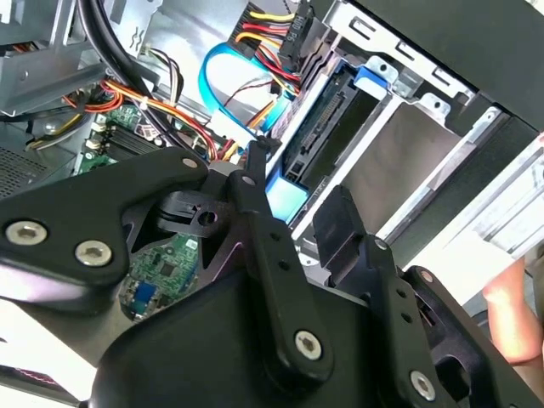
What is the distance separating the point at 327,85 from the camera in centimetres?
18.3

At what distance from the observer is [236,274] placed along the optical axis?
8.3cm

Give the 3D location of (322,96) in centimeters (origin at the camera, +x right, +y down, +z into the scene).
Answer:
(2.9, -5.9, 18.7)

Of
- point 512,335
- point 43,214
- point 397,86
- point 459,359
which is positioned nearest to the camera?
point 43,214

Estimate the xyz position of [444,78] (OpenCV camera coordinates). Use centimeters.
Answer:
(8.2, -5.8, 15.7)

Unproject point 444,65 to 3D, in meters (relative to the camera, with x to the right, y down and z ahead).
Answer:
(0.080, -0.063, 0.155)

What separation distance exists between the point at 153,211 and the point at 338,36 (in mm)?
159

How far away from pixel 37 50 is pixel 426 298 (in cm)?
23.9

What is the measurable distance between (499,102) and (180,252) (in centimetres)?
35.3

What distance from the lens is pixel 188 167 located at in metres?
0.107

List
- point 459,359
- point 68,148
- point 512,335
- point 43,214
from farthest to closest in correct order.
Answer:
point 512,335, point 68,148, point 459,359, point 43,214

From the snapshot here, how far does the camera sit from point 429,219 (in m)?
0.192

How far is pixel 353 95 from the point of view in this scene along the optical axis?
0.179 m

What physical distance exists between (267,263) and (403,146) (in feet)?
0.739

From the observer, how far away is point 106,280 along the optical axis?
0.204ft

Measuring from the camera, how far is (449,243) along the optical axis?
0.418 meters

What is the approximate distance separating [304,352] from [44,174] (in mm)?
341

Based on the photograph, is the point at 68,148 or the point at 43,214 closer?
the point at 43,214

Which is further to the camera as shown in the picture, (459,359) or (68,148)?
(68,148)

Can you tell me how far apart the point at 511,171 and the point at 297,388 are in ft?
1.345

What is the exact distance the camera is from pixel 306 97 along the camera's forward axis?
0.190 meters

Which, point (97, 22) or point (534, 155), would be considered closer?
point (97, 22)

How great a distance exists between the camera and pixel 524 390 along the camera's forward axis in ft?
0.291
